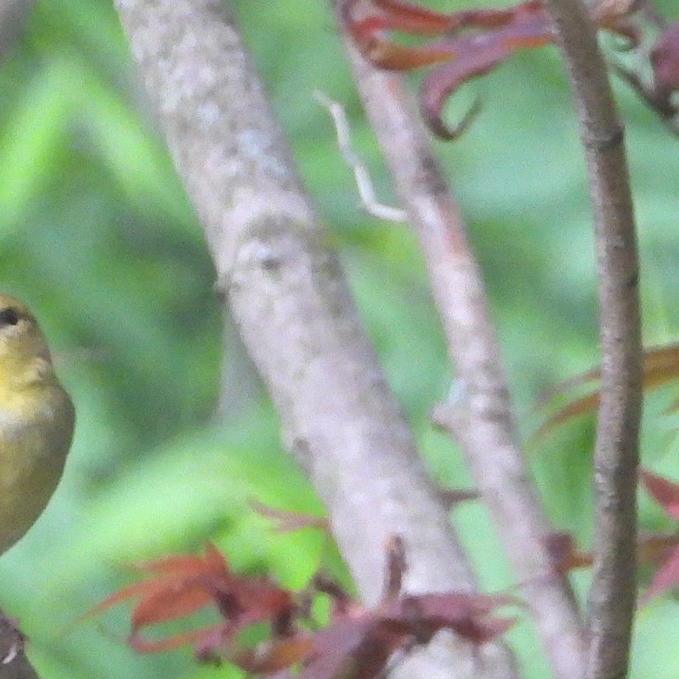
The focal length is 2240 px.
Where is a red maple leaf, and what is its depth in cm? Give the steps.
Position in the image: (197, 594)
Edge pixels: (88, 612), (291, 598)
Size in the image = sqrt((291 - 88)^2 + (612 - 598)^2) = 203 px
Real size ≈ 5.3 cm
Distance from the camera = focal length * real size / size in the image = 2240 * 5.3 / 203 = 58.5 cm
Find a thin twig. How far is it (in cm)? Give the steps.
Position in the image: (357, 164)
Edge pixels: (319, 90), (393, 222)
Size in the image = sqrt((393 - 319)^2 + (222 - 90)^2) = 151 px
Real size ≈ 4.8 cm
Distance from the camera = focal length * real size / size in the image = 2240 * 4.8 / 151 = 71.2 cm
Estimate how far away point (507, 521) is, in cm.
62.0
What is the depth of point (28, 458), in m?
0.921
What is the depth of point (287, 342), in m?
0.690
